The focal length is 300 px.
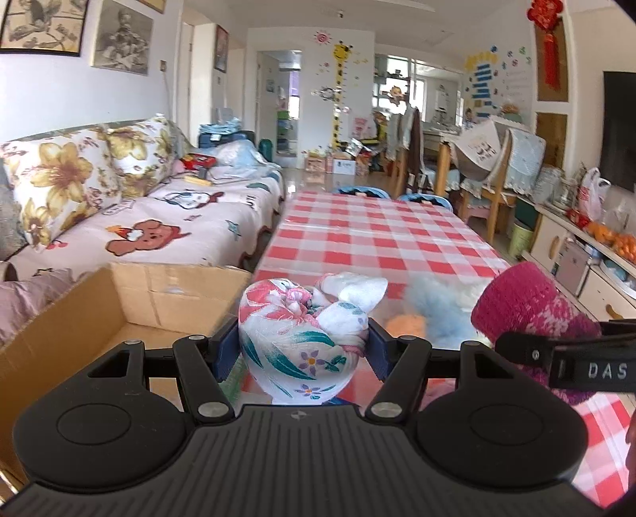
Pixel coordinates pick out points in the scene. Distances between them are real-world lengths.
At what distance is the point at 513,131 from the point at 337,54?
9.714ft

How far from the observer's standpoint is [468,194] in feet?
6.104

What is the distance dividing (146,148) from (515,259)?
7.066ft

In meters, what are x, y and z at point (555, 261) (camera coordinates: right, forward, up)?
(1.267, 1.074, -0.047)

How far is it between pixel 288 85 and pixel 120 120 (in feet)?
11.448

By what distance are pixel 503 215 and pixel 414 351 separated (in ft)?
7.821

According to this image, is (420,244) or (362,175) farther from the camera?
(362,175)

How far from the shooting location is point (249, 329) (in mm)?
117

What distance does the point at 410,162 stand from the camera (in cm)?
205.8

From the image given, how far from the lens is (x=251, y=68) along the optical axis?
3475 millimetres

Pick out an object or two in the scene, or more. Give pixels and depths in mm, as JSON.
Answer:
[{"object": "open brown cardboard box", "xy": [132, 306], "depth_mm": 336}, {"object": "red-and-white checked counter", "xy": [378, 243], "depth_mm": 595}]

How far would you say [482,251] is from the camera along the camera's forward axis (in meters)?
0.580

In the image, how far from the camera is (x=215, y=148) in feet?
5.805

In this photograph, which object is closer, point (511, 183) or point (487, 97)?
point (511, 183)

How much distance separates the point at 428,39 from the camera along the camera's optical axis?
118.07 inches

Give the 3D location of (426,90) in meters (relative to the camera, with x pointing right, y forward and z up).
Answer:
(1.960, 3.870, 2.559)

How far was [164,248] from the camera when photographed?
0.718 metres

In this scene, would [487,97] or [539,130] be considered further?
[487,97]
